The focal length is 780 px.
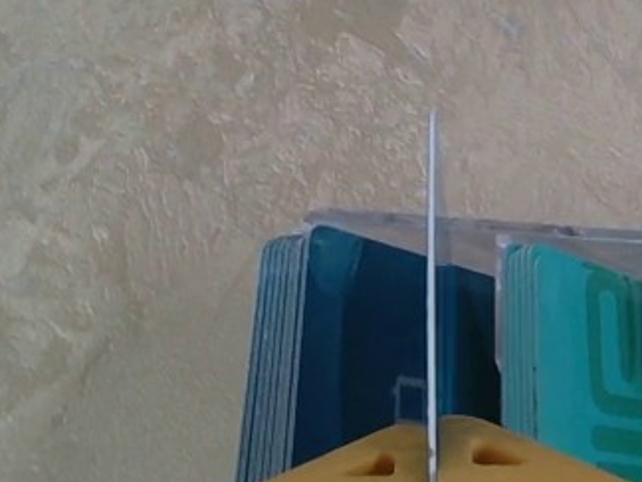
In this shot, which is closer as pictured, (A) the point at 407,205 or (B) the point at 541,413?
(B) the point at 541,413

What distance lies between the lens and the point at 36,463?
0.640ft

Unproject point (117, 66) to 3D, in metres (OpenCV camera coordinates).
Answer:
(-0.058, -0.050, 0.228)

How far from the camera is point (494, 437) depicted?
8.5cm

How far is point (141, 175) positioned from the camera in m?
0.215

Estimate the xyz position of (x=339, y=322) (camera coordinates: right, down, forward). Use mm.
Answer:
(3, 13, 127)

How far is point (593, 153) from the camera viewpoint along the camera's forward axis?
7.52 inches

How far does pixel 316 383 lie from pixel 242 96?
0.377 feet

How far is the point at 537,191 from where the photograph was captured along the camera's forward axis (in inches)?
7.52

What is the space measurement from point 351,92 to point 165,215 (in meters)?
0.059

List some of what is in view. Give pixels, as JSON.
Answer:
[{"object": "credit cards", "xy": [432, 276]}]

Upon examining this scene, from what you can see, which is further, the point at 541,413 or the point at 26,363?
the point at 26,363

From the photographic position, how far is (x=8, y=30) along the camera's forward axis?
0.239 m

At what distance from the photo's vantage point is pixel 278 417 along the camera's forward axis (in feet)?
0.392

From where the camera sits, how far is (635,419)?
4.86 inches

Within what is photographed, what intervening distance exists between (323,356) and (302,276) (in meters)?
0.013

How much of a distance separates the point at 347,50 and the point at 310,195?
0.145ft

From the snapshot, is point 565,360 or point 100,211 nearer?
point 565,360
